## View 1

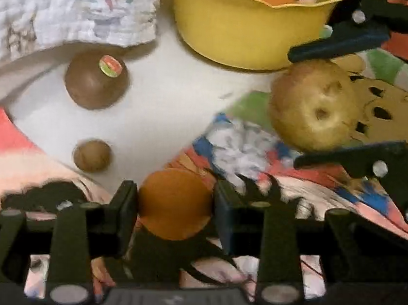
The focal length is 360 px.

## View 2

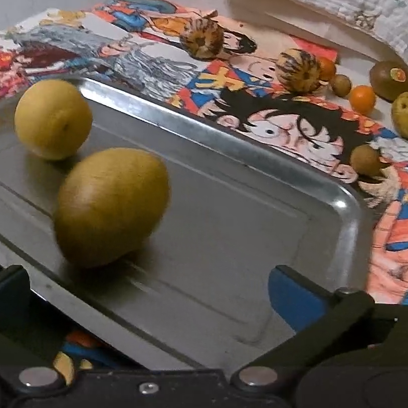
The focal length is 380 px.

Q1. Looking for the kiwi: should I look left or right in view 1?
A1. left

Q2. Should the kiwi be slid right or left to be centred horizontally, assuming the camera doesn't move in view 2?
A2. left

